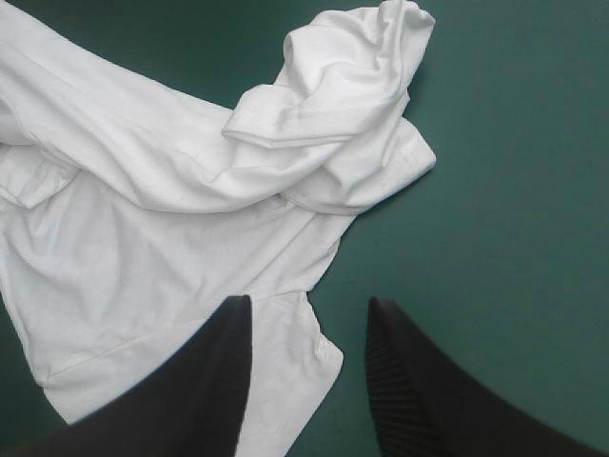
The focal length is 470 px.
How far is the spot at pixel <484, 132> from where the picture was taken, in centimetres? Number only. 38.8
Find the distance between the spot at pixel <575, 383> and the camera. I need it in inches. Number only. 13.2
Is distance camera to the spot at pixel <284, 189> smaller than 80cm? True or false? true
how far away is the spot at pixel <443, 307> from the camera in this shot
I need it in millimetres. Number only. 363
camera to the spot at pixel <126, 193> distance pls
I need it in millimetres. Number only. 427
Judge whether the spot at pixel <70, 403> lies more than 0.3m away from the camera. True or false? true
